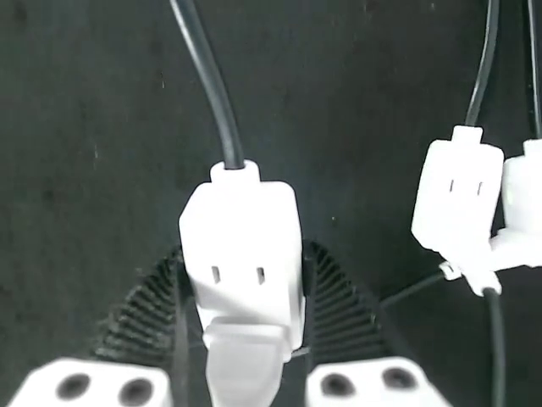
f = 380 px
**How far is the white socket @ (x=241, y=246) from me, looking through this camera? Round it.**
Around 0.11 meters.

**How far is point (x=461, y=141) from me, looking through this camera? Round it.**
Around 0.17 meters.

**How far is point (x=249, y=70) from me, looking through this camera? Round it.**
Around 0.18 meters.

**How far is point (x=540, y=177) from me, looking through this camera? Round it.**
Around 0.17 meters.

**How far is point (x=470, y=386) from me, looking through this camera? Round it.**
Around 0.21 meters.

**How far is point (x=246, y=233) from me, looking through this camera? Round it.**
Around 0.11 meters.

